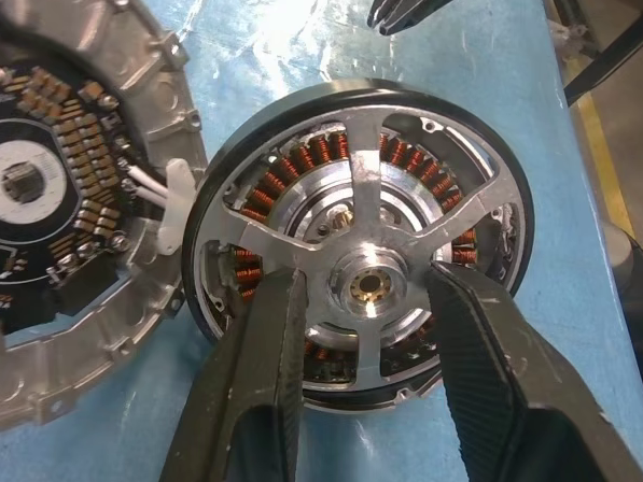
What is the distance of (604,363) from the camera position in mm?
196

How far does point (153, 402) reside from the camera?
5.27 inches

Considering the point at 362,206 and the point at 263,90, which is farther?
the point at 263,90

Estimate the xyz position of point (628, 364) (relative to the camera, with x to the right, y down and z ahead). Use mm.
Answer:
(148, 60, 199)

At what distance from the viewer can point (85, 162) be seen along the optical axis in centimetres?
9.4

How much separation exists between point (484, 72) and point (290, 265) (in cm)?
24.0

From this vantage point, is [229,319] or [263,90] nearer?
[229,319]

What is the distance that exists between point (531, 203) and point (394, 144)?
3.7 centimetres

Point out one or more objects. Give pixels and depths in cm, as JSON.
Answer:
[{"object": "lid", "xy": [41, 183], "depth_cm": 9.0}, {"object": "spoked rotor", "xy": [353, 183], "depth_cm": 9.1}]

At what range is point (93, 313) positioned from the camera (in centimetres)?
10.1

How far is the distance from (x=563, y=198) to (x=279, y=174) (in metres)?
0.211

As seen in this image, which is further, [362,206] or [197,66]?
[197,66]

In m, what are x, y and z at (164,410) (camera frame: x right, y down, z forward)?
(-0.050, 0.055, 0.134)

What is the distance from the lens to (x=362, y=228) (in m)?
0.093

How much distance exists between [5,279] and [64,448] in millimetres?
62

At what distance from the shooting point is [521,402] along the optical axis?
0.184ft

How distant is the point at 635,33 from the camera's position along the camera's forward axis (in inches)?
32.57

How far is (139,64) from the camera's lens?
93 mm
